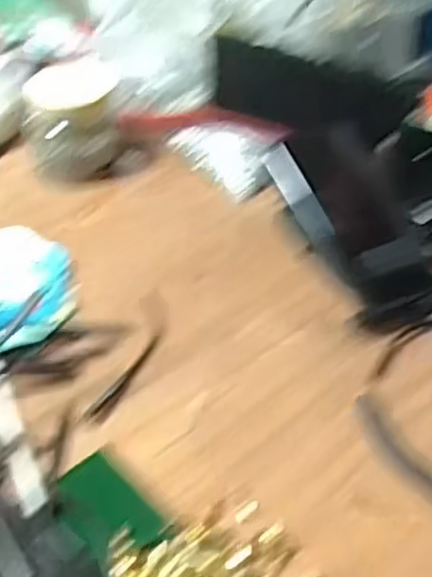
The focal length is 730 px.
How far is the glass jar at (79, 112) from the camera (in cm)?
69.1
